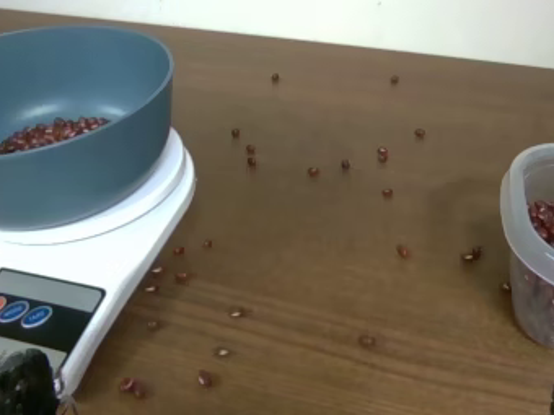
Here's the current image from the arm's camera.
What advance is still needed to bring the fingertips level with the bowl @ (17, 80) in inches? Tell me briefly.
11.7 inches.
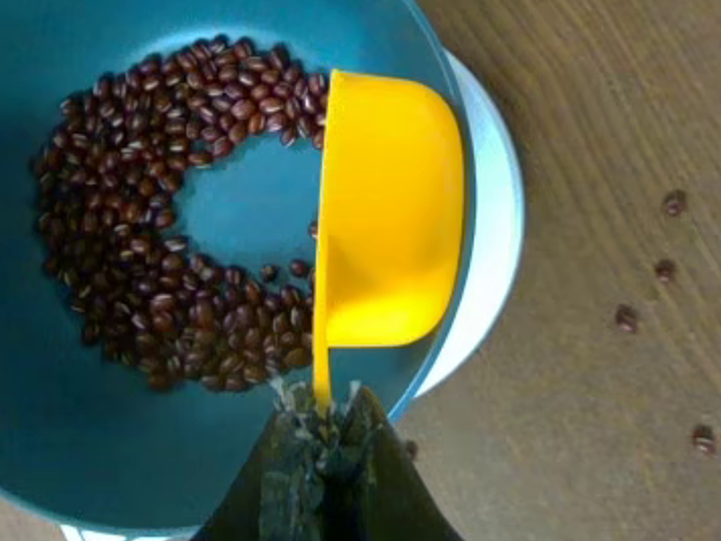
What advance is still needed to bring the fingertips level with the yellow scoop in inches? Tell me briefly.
2.0 inches.
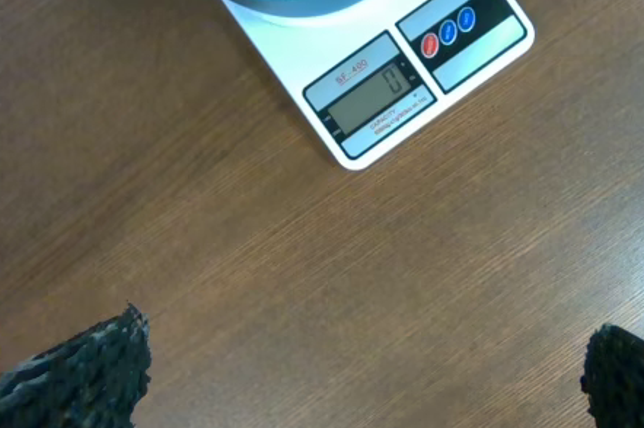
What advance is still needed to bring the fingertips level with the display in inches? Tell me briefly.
8.9 inches.
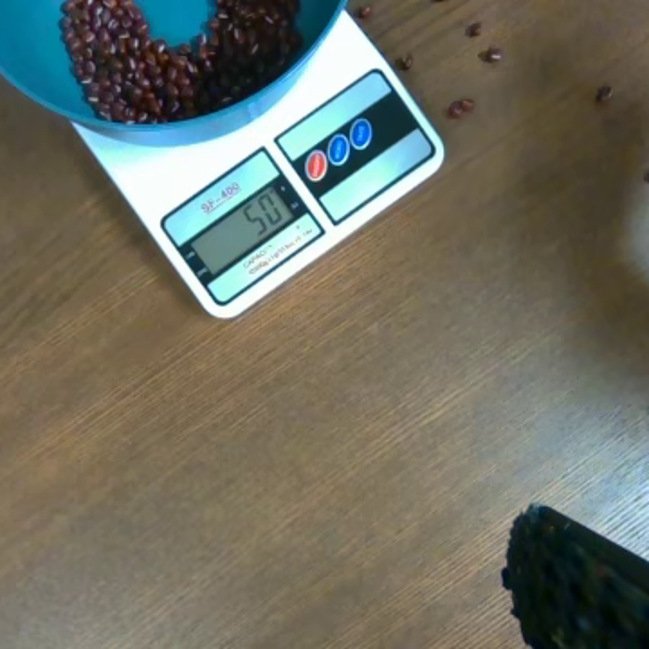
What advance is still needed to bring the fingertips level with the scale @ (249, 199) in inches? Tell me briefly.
9.2 inches.
